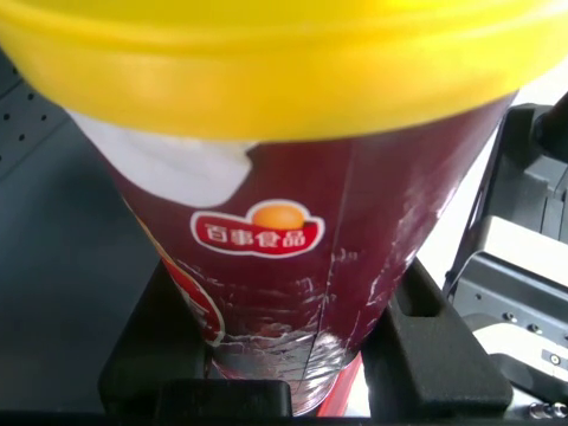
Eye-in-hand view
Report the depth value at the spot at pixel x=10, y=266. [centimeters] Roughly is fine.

26cm

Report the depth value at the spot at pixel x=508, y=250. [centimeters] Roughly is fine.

41cm

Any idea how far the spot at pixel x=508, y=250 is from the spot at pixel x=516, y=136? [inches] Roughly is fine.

7in

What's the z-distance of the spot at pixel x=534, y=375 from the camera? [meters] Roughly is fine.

0.37m

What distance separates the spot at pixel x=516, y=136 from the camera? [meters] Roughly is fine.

0.50m

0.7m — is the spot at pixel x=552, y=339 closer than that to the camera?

yes

